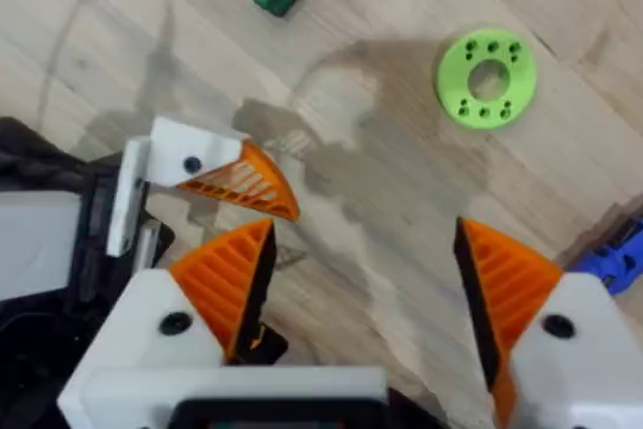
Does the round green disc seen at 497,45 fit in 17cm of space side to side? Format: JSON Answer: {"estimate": true}
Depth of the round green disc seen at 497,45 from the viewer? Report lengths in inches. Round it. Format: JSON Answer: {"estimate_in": 15}
